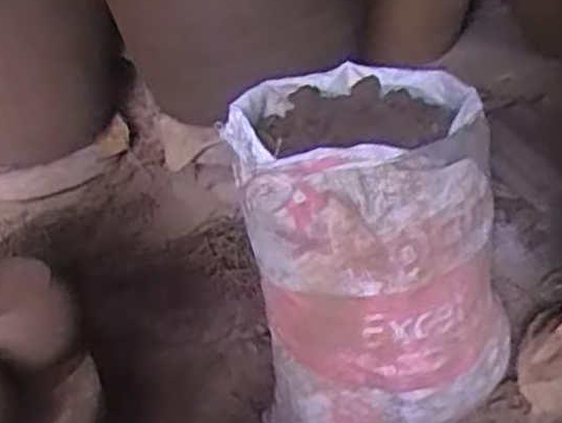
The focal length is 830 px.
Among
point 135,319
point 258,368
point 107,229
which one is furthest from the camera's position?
point 107,229

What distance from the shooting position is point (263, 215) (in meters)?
0.864

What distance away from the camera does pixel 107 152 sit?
1.497 meters

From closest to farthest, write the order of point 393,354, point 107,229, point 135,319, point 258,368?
point 393,354 → point 258,368 → point 135,319 → point 107,229

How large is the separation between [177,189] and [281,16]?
1.687ft

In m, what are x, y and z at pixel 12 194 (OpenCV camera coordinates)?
(-0.470, -0.029, 1.439)

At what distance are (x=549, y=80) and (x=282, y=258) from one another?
732mm

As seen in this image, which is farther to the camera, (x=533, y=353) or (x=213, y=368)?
(x=213, y=368)

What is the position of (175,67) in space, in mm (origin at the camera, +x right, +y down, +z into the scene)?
(-154, -210, 1200)

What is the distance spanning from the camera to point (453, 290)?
89.9 cm

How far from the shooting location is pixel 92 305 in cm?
135.3

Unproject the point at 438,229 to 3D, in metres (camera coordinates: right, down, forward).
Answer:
(0.161, 0.018, 0.853)

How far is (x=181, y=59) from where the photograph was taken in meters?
1.157

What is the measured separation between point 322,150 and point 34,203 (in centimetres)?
79.8

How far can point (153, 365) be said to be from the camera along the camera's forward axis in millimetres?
1247

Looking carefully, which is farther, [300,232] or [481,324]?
[481,324]

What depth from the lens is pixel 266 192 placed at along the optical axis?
2.866 feet

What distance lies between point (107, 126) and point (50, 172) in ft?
0.435

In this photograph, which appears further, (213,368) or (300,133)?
(213,368)

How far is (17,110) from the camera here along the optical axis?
1.401 m

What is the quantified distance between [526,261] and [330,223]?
0.538 m

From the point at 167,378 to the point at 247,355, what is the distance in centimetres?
13.1

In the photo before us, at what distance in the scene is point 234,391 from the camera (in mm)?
1144
